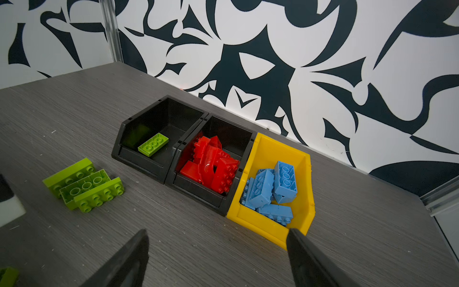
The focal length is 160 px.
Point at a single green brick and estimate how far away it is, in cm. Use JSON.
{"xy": [152, 143], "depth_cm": 36.9}
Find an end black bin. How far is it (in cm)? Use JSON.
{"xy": [119, 146], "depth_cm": 30.8}
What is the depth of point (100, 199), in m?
0.268
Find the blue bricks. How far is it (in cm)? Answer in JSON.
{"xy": [270, 189], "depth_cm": 27.4}
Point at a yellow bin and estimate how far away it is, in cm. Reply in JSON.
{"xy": [263, 228], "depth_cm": 25.3}
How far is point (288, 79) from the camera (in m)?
0.471
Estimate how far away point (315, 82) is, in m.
0.450
